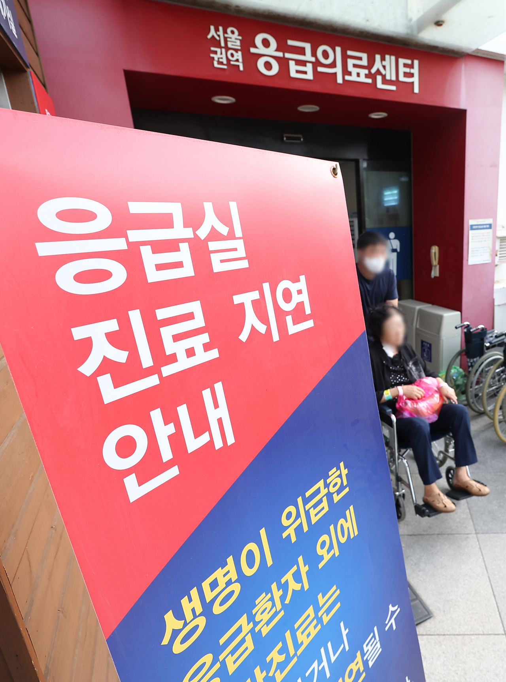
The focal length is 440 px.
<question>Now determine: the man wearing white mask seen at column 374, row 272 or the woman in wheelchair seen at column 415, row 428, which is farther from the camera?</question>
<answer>the man wearing white mask</answer>
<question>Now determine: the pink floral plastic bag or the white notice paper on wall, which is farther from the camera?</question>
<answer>the white notice paper on wall</answer>
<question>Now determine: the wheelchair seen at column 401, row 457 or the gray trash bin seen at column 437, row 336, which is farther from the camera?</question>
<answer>the gray trash bin</answer>
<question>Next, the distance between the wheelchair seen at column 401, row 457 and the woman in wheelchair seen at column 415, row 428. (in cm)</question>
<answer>25 centimetres</answer>
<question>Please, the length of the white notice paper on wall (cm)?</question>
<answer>39 centimetres</answer>
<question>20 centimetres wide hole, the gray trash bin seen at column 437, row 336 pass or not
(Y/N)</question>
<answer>N</answer>
